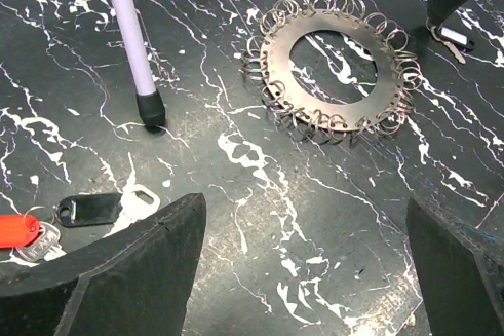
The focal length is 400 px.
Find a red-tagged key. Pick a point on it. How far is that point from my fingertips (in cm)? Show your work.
Where the fingertips would meet: pixel (305, 205), depth ≈ 14.9 cm
Red-tagged key: pixel (11, 230), depth ≈ 26.2 cm
Forward = object depth − fingertip depth = 26.2 − 14.9 = 11.3 cm
Right of the fingertips ≈ -19.5 cm
Down from the fingertips ≈ 3.1 cm
Straight-line distance = √(forward² + right² + down²) = √(11.3² + (-19.5)² + 3.1²) = 22.7 cm
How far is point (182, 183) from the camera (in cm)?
30.6
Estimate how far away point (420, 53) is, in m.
0.416
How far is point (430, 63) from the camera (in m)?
0.413
